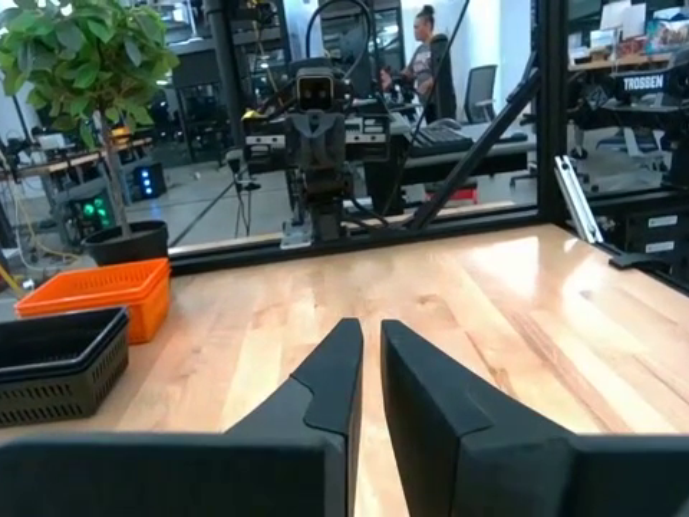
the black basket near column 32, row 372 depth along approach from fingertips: 0.242 meters
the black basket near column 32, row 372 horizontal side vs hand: left
